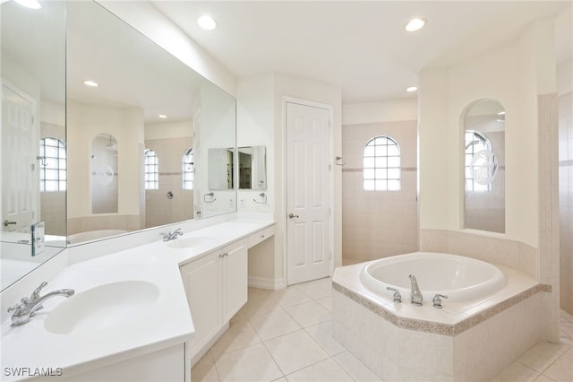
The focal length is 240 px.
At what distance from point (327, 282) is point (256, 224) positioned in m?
1.24

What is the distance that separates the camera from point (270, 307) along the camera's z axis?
2.47 meters

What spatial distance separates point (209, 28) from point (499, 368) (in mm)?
3353

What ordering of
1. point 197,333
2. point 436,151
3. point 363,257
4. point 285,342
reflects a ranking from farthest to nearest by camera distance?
point 363,257
point 436,151
point 285,342
point 197,333

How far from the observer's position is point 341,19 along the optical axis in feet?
6.44

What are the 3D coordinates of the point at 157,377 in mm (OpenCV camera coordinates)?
(-374, 539, 688)

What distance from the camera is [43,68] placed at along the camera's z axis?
1.13 metres

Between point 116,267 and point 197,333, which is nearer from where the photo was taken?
point 116,267

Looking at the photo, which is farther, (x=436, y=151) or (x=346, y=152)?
(x=346, y=152)

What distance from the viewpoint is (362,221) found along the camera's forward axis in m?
3.94

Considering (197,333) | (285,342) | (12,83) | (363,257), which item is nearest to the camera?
(12,83)

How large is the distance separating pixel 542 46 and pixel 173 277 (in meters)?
3.14

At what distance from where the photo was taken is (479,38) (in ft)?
7.09

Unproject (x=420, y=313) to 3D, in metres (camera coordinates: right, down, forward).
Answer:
(0.81, 0.74, 1.44)

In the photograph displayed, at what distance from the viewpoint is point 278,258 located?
291cm

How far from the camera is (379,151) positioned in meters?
3.93

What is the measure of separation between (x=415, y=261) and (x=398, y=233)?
1.40 metres

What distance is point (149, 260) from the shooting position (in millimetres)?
1415

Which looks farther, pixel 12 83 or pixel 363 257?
pixel 363 257

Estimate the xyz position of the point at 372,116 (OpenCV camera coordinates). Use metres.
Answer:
(1.41, -1.22, 3.89)

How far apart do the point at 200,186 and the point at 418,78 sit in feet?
9.14

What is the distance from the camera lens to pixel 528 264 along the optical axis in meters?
2.03

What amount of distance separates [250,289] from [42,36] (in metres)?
2.73
